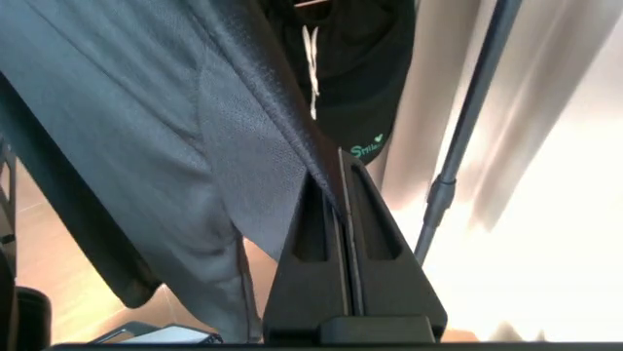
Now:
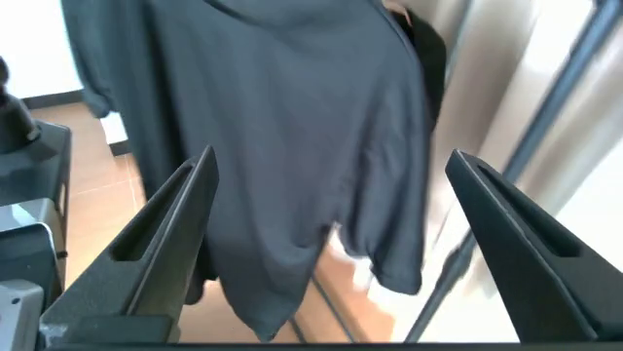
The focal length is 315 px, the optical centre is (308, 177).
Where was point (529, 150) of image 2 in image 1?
[493, 40]
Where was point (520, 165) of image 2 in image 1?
[485, 61]
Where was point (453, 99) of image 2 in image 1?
[422, 23]
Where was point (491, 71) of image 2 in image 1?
out of view
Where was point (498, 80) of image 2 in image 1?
out of view
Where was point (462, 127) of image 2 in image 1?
[436, 53]
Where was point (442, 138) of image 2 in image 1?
[417, 70]
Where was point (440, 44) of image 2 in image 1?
out of view
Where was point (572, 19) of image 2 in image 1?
out of view
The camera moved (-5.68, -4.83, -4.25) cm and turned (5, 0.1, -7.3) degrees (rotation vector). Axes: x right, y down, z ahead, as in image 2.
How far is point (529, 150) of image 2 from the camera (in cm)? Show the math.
In image 1: (493, 40)
Lens distortion: small
With the camera's turn undone = (493, 40) rotated by (-5, -0.1, 7.3) degrees = (500, 95)
Shift in y = 95 - 150 = -55 px
Pixels from centre = 95 - 177 = -82 px
Depth = (focal length · move down - pixels from centre · move ahead) / shift = (315 · (-4.83) - (-82) · (-4.25)) / (-55) = (-1521.45 - 348.5) / (-55) = -1869.95 / (-55) = 34.0 cm
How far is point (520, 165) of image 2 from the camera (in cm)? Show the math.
In image 1: (485, 61)
Lens distortion: small
With the camera's turn undone = (485, 61) rotated by (-5, -0.1, 7.3) degrees = (491, 114)
Shift in y = 114 - 165 = -51 px
Pixels from centre = 114 - 177 = -63 px
Depth = (focal length · move down - pixels from centre · move ahead) / shift = (315 · (-4.83) - (-63) · (-4.25)) / (-51) = (-1521.45 - 267.75) / (-51) = -1789.2 / (-51) = 35.1 cm
